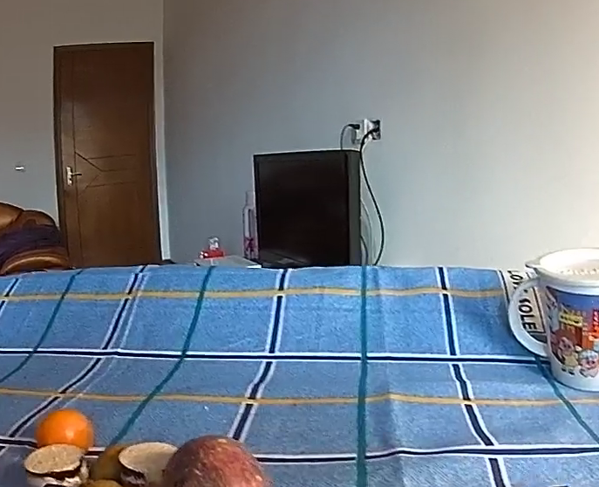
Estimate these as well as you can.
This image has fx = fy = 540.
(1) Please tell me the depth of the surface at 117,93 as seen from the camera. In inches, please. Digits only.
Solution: 172
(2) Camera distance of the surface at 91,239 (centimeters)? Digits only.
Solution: 438
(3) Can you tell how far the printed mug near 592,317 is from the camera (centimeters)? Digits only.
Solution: 35
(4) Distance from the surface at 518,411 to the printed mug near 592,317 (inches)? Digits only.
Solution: 4
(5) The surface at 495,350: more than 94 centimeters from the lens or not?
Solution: nope
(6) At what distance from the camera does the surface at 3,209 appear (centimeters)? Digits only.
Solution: 367
